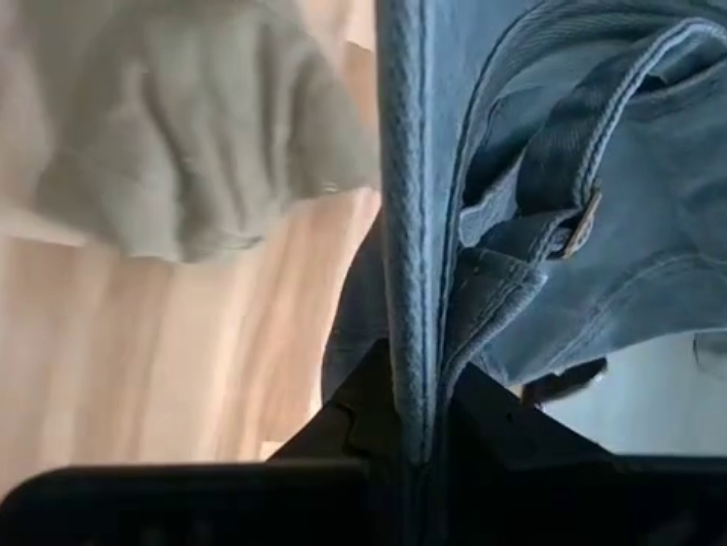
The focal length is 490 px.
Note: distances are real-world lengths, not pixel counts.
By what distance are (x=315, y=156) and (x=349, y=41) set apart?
0.10 m

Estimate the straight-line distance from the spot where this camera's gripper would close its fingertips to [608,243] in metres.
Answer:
0.11

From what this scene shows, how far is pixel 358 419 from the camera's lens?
6.9 cm

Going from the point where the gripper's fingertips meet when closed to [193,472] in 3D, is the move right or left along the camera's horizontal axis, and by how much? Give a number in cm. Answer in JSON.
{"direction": "left", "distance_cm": 2.4}

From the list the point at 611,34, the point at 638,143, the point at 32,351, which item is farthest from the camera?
the point at 32,351

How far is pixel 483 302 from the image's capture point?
9.6 cm

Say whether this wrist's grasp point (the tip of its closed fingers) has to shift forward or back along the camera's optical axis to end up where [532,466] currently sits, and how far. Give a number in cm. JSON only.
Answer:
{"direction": "back", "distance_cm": 5.4}

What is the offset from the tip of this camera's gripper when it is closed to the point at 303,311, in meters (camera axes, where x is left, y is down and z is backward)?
(0.055, 0.009, -0.248)

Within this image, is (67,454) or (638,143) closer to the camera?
(638,143)

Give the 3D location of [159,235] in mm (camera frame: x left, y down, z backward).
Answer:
(114, -21, -276)

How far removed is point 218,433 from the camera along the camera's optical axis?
1.083ft

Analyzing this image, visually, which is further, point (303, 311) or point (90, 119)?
point (303, 311)

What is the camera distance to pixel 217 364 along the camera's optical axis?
324 millimetres

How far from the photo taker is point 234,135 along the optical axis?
266 millimetres

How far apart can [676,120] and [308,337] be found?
0.868 ft

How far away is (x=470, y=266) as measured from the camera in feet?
0.34

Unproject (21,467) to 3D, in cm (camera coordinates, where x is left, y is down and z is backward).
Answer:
(18.6, 10.6, -26.7)

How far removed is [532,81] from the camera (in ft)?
0.48

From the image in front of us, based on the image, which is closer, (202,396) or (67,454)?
(67,454)

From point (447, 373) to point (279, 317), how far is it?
273 millimetres

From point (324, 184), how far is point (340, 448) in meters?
0.27

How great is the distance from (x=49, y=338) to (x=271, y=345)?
0.13 metres

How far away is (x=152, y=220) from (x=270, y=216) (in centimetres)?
8.3

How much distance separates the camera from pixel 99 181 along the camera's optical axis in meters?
0.25

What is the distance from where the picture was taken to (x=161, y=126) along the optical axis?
242 millimetres

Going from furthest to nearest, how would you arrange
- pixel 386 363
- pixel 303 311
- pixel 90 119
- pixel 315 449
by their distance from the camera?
pixel 303 311 > pixel 90 119 > pixel 386 363 > pixel 315 449

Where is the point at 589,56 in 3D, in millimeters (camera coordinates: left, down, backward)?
(-68, -65, -147)
